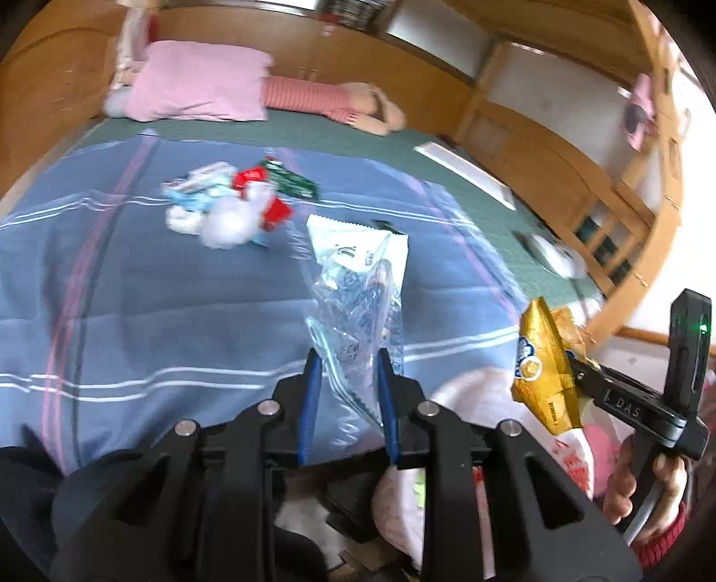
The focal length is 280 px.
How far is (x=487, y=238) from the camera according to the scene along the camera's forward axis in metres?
0.67

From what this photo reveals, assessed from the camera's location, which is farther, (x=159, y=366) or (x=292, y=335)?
(x=292, y=335)

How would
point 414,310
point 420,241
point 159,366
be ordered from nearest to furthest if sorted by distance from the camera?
point 159,366 < point 414,310 < point 420,241

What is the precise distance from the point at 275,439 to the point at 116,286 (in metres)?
0.31

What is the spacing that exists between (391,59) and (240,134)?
113.8 cm

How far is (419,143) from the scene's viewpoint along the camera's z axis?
121.4 cm

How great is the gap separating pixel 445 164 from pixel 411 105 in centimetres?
67.5

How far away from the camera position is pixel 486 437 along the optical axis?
2.60 inches

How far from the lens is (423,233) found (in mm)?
538

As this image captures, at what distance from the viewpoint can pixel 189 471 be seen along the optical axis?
49 millimetres

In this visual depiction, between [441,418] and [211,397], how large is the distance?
8.27 inches

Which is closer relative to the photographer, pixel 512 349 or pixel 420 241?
pixel 512 349

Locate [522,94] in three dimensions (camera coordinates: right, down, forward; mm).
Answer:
(1077, -1191, 1109)

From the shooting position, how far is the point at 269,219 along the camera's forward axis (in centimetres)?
37.9

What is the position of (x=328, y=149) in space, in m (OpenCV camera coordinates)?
(-0.054, -0.398, 0.718)

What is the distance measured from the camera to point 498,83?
1229mm

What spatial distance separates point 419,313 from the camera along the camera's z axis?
1.226 ft
